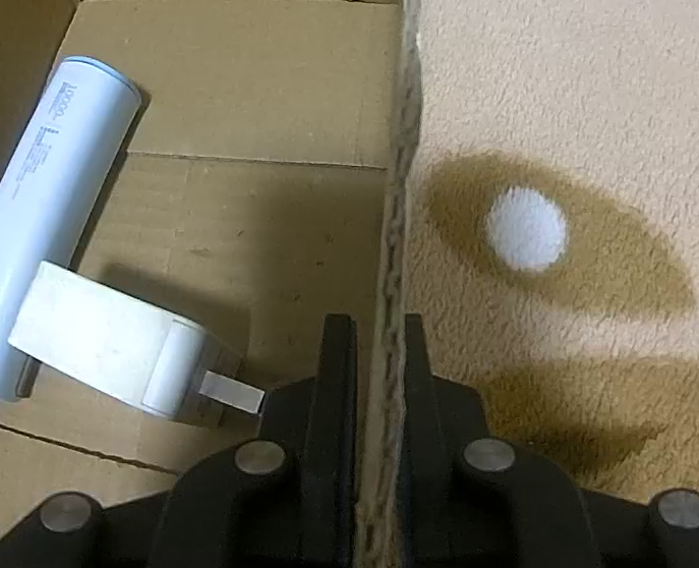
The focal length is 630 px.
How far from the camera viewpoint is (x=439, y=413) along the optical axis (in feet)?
0.30

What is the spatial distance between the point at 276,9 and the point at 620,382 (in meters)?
0.18

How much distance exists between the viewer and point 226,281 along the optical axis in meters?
0.19

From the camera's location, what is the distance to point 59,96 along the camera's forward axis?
0.589ft

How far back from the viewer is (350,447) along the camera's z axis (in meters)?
0.09

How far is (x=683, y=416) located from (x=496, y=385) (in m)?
0.06

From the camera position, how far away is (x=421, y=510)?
7.5 cm

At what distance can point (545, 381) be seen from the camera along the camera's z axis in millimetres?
181

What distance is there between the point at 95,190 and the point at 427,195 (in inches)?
4.24

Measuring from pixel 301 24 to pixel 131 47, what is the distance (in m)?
0.07

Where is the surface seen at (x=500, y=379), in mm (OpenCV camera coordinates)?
(44, 29, 182)

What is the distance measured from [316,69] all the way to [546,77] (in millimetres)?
85

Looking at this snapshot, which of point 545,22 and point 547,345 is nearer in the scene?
point 547,345

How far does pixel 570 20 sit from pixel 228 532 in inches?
8.87

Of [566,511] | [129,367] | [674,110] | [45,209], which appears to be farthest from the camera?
[674,110]

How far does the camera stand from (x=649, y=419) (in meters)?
0.17

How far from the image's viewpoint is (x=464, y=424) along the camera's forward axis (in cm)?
9.0

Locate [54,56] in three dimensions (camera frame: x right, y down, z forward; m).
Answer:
(-0.119, -0.086, 0.218)

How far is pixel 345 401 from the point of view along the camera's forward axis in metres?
0.09

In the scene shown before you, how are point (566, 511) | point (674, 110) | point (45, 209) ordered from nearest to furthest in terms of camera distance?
point (566, 511) < point (45, 209) < point (674, 110)

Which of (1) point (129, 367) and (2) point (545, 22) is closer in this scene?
(1) point (129, 367)

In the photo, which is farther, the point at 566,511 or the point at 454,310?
the point at 454,310

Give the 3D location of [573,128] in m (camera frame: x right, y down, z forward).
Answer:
(0.079, -0.053, 0.206)
